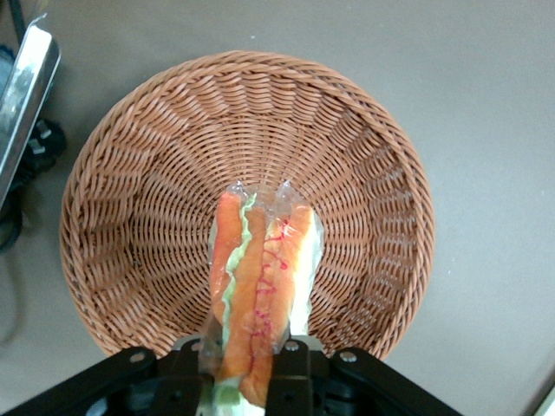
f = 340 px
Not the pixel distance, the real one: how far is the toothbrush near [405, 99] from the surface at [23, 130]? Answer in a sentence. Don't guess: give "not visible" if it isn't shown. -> not visible
Could you estimate how far the surface at [419, 68] is from the camera? Answer in a sentence. -> I'd estimate 30.5 cm.
Where in the image do you see the wrapped wedge, and how far from the camera (in cm)? Don't guess: give "not visible" if it isn't shown. -> [258, 295], 12.1 cm
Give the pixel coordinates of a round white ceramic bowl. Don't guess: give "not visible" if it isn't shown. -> not visible
Find a woven bowl and give the pixel. Don't guess: give "not visible" if it isn't shown. -> [131, 217]
Camera distance of the surface at [297, 35]? Answer in a sentence. -> I'd say 29.3 cm.
